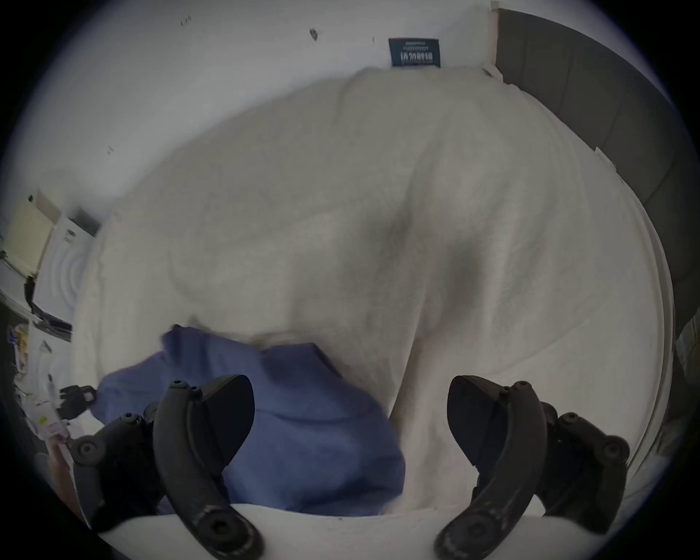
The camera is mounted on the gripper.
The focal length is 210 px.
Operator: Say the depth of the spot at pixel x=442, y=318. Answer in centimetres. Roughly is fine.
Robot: The distance from the camera to the spot at pixel x=442, y=318 is 14 cm.
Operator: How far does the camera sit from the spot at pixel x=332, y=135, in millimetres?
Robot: The spot at pixel x=332, y=135 is at a depth of 255 mm.
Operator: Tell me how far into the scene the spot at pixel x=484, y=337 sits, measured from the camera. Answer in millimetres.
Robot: The camera sees the spot at pixel x=484, y=337 at a depth of 126 mm.
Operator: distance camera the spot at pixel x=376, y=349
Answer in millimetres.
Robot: The distance from the camera to the spot at pixel x=376, y=349 is 140 mm.
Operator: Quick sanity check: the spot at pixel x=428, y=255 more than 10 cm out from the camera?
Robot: yes
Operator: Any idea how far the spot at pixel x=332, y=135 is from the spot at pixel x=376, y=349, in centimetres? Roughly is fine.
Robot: The estimated distance from the spot at pixel x=376, y=349 to the spot at pixel x=332, y=135 is 29 cm.
